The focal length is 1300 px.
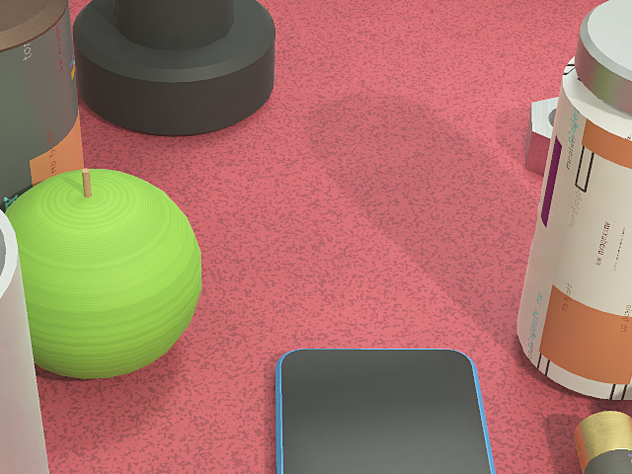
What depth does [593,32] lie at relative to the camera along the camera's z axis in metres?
0.397

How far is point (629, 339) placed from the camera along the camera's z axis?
1.423 feet

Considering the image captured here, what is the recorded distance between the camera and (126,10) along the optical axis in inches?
22.06

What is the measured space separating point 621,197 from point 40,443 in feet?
0.622

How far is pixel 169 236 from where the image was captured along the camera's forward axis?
0.432 m

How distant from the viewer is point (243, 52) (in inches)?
22.27

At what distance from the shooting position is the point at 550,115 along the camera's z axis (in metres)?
0.567

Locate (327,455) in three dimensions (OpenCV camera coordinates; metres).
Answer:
(0.004, 0.072, 0.425)

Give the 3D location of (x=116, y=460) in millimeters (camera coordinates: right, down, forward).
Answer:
(-66, 74, 431)

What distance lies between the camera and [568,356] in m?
0.448

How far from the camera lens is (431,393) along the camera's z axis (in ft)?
1.472

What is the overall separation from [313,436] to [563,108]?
0.135m

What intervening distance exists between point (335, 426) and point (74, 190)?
117 mm

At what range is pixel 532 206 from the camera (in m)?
0.546

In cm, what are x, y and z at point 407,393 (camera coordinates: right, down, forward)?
(3.2, 5.4, 44.8)
